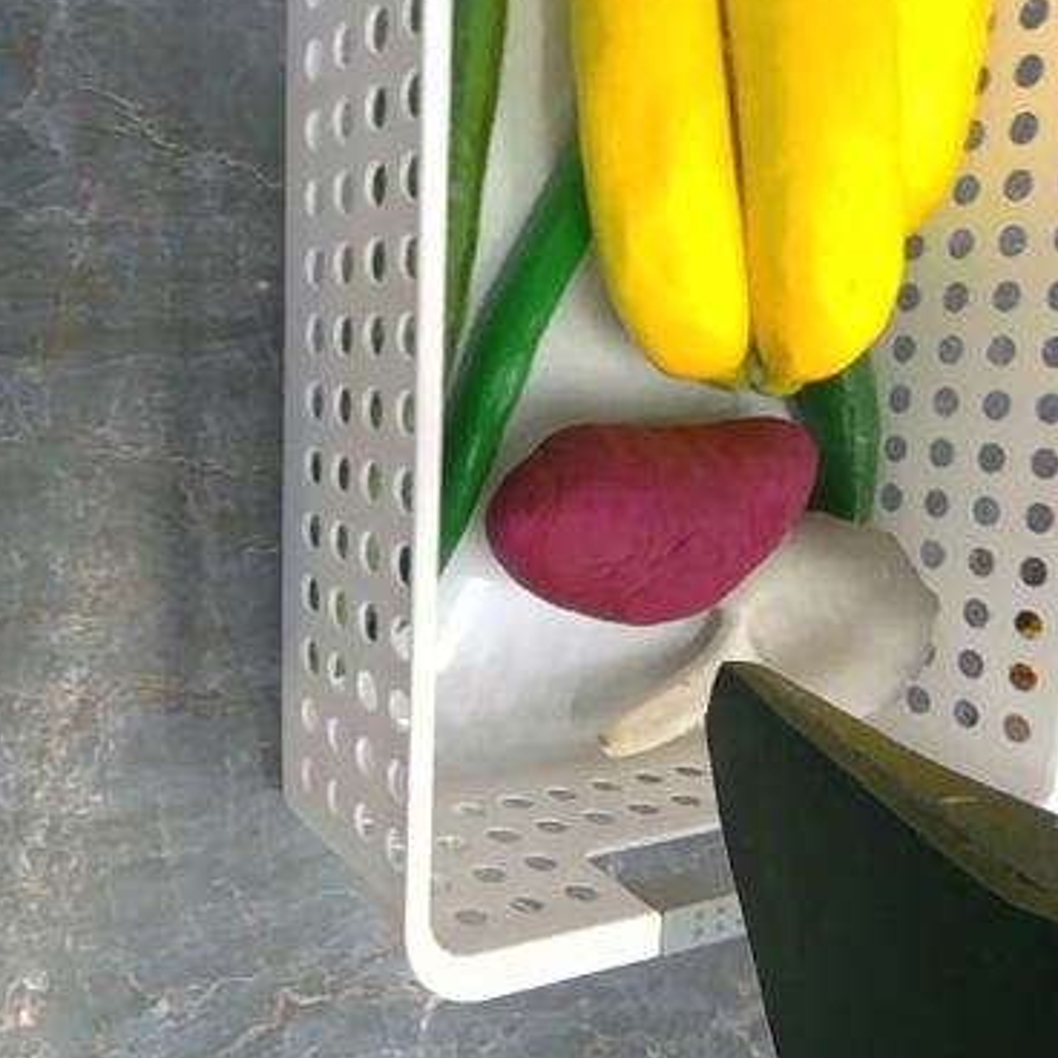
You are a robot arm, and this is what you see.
Out of the dark cucumber near column 832, row 418 and the purple-red sweet potato, which one is the farther away? -> the dark cucumber
distance from camera to the white slotted plastic basket? -> ~0.32 m
Tell me the width of the purple-red sweet potato in the real world. -> ~0.05 m
